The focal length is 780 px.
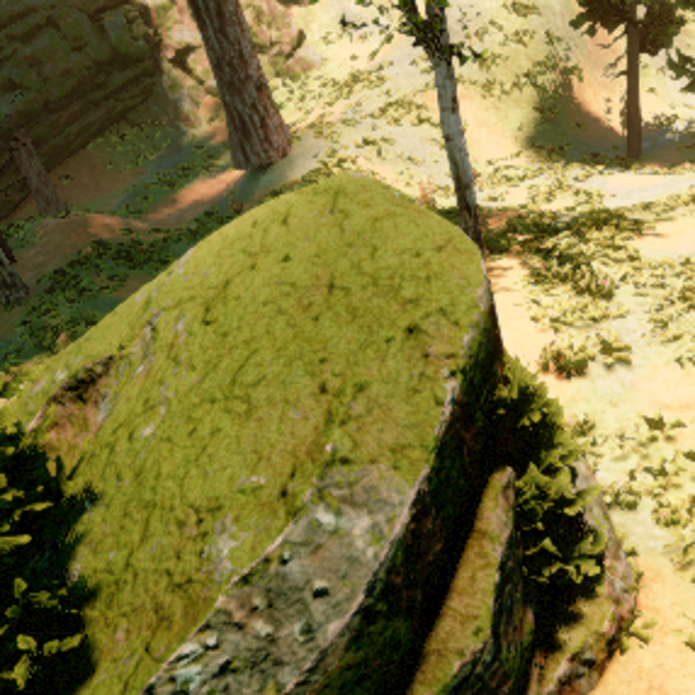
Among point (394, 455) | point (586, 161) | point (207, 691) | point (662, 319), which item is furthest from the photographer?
point (586, 161)

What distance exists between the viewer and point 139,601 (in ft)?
18.1

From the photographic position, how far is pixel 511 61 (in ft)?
94.6

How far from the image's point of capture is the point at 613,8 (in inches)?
935

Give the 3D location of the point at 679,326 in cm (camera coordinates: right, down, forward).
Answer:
(542, -27, 1249)

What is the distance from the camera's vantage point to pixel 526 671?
716 cm

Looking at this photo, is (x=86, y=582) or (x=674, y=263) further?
(x=674, y=263)

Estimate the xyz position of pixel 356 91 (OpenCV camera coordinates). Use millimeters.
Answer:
(506, -8765, 30362)

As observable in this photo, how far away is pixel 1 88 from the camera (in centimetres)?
3244

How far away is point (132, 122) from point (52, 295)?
1737cm

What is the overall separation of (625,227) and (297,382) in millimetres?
11844

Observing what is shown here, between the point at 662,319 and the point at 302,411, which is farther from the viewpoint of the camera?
the point at 662,319

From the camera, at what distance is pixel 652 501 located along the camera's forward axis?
9.87 meters

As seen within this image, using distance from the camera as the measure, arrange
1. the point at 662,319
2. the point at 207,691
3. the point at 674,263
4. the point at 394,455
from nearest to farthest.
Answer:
1. the point at 207,691
2. the point at 394,455
3. the point at 662,319
4. the point at 674,263

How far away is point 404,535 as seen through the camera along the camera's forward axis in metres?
5.32

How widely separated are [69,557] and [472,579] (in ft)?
10.8

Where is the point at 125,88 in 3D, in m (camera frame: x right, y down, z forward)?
(-8.91, -10.10, 35.90)

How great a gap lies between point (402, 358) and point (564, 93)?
2516 cm

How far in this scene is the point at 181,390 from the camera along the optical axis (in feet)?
22.7

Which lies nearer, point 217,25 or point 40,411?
point 40,411

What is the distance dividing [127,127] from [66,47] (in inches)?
157

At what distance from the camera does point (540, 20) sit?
97.0 feet

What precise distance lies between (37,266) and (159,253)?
159 inches
